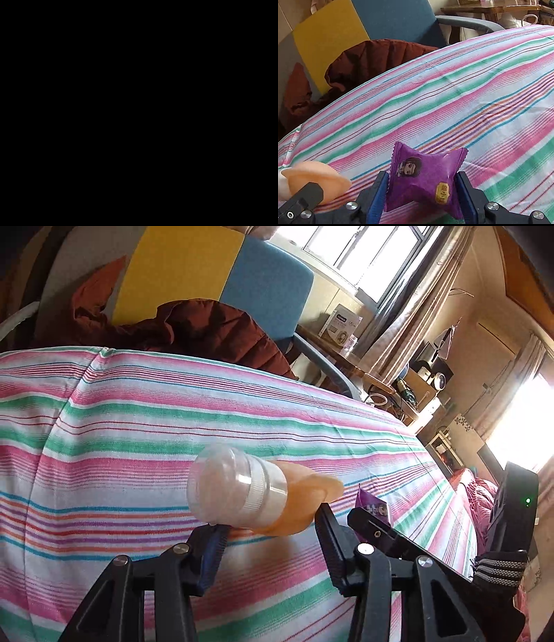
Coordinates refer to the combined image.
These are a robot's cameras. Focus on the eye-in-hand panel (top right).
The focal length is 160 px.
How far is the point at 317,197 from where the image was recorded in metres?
0.098

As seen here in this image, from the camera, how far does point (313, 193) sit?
0.315 feet

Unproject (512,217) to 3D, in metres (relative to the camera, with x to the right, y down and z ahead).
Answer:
(0.052, 0.055, 0.060)

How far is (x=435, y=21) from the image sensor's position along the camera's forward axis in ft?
2.567

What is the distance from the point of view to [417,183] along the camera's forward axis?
0.311 ft

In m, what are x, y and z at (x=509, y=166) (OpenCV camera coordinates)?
(0.079, 0.044, 0.113)

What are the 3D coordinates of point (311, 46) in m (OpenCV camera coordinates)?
(-0.555, -0.368, 0.677)

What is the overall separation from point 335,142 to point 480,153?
196 mm

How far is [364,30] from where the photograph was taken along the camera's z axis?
720 millimetres

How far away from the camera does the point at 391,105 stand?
0.237 m

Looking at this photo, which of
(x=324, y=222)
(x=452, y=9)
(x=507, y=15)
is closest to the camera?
(x=324, y=222)

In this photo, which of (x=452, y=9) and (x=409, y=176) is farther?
(x=452, y=9)

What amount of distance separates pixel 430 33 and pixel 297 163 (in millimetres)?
832

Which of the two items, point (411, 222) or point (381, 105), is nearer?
point (411, 222)

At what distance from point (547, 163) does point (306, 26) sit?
103.9 centimetres

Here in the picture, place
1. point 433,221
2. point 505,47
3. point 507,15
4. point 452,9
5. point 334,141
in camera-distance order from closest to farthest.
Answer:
1. point 433,221
2. point 334,141
3. point 505,47
4. point 507,15
5. point 452,9

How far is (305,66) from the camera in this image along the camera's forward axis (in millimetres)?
702

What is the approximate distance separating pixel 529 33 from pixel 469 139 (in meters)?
0.386

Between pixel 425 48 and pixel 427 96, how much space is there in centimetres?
29.1

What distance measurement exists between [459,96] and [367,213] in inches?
6.85

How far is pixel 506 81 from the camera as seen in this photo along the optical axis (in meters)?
0.196

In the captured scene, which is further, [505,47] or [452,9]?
[452,9]

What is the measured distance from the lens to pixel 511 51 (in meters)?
0.258
